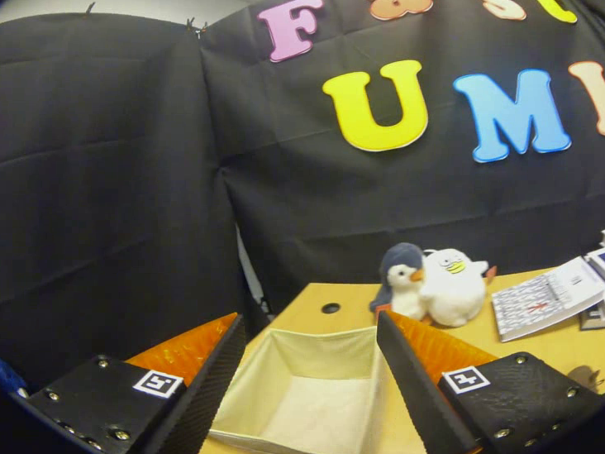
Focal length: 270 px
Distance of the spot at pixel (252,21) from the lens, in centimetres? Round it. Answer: 81
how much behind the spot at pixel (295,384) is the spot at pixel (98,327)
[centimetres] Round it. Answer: 18
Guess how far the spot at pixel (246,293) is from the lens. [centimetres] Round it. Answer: 111
